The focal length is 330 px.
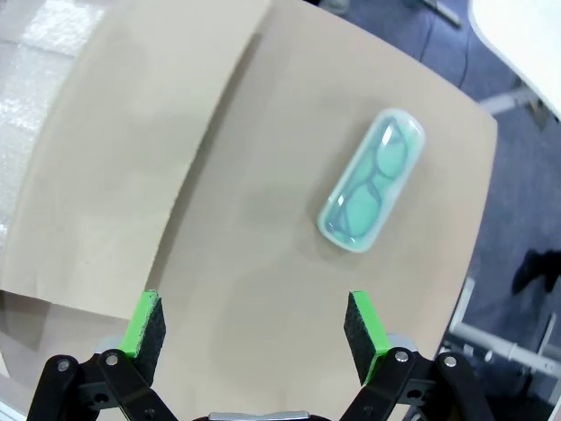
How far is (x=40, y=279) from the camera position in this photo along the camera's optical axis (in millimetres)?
202

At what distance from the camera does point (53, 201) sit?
0.20m

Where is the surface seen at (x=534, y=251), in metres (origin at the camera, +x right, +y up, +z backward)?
(1.542, -0.243, -1.547)

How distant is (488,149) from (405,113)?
167mm

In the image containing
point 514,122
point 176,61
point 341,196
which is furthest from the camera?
point 514,122

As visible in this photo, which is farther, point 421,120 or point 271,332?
point 421,120

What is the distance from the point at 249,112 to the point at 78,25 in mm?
231

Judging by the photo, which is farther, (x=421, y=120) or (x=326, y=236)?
(x=421, y=120)

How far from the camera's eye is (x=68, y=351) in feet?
0.91

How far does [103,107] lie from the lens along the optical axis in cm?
21.5

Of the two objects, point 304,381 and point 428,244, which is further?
point 428,244

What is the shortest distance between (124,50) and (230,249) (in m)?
0.21

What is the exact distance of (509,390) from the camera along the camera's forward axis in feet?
4.99

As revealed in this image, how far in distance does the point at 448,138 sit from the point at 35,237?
0.45 meters

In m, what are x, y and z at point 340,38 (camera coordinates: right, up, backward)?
(0.071, 0.204, -0.346)

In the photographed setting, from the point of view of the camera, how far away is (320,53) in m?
0.34

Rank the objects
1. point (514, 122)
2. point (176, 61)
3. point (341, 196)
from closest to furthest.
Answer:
point (176, 61)
point (341, 196)
point (514, 122)

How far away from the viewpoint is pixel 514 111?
1.53 meters

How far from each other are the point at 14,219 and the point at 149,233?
0.12 metres

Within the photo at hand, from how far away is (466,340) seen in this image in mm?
1210

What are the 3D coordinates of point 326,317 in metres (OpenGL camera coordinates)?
(0.049, -0.115, -0.335)

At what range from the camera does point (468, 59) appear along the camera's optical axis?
4.745 feet

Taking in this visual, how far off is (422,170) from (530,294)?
74.50 inches
